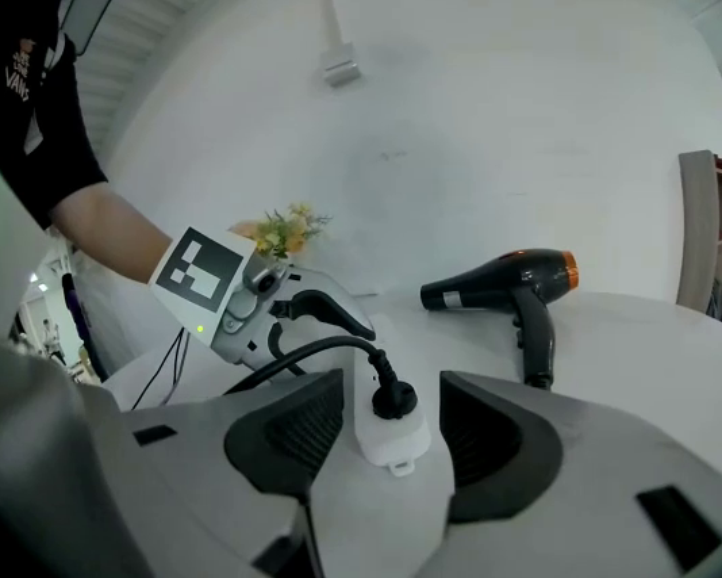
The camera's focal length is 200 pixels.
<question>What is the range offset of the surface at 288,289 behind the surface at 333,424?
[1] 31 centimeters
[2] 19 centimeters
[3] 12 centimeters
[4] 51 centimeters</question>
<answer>3</answer>
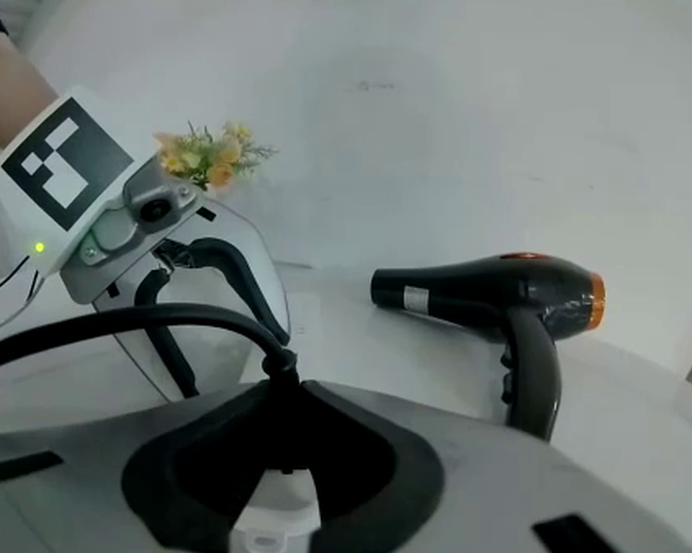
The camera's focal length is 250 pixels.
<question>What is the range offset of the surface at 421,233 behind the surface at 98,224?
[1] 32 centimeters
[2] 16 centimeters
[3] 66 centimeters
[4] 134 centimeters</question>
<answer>1</answer>
